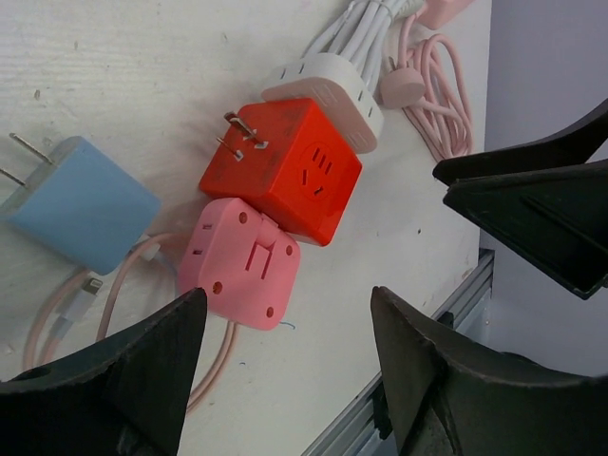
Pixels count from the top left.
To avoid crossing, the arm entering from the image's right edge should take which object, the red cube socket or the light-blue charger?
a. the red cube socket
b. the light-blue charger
a

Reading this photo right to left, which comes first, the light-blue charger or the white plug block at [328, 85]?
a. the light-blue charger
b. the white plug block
b

